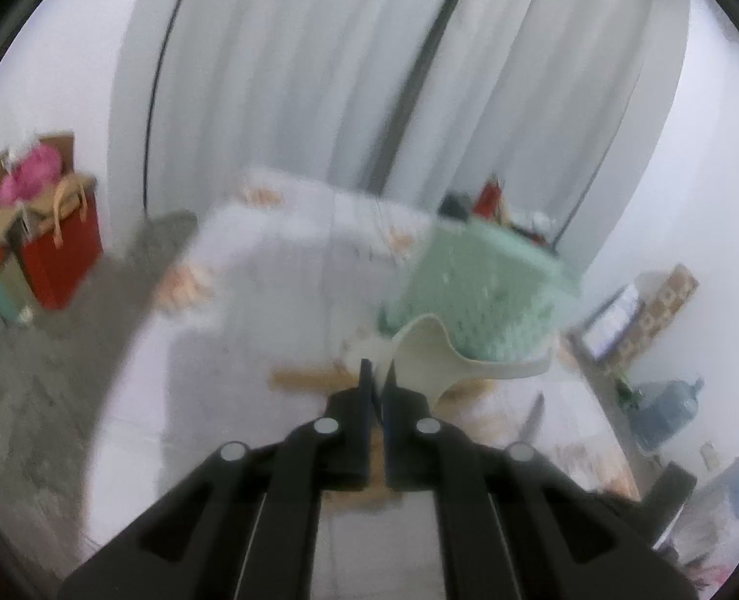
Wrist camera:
the spot at pixel (380, 334) ↔ the cream spoon located at (439, 357) distance = 7.1 inches.
depth at the cream spoon located at (439, 357) = 5.7 inches.
the spot at pixel (384, 70) depth from viewpoint = 33.2 inches.
camera range to the basket located at (479, 297) = 10.9 inches.
